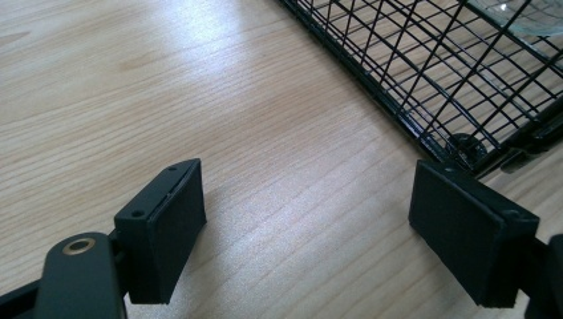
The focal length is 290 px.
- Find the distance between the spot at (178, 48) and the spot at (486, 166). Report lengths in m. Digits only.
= 0.144
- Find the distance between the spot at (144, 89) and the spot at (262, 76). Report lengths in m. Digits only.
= 0.055
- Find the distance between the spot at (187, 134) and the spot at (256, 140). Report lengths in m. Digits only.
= 0.029
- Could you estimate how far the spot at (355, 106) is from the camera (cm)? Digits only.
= 12.9
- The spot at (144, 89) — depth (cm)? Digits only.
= 13.3
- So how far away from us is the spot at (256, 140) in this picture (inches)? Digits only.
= 4.7
